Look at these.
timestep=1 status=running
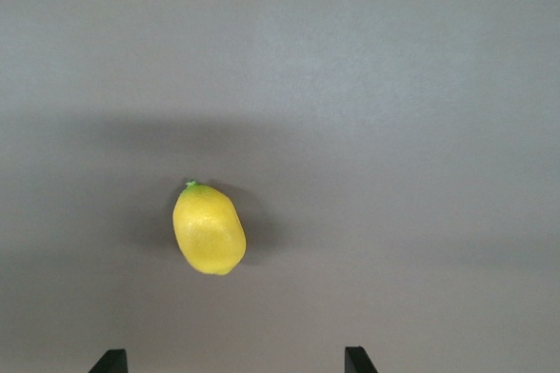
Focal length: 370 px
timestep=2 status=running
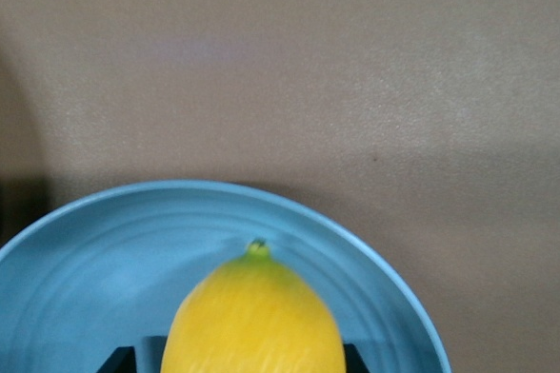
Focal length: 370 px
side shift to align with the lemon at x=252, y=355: Right by 8 mm.
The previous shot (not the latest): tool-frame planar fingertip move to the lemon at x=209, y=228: Left by 34 mm, up by 32 mm.
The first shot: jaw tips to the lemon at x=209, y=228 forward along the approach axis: 167 mm.
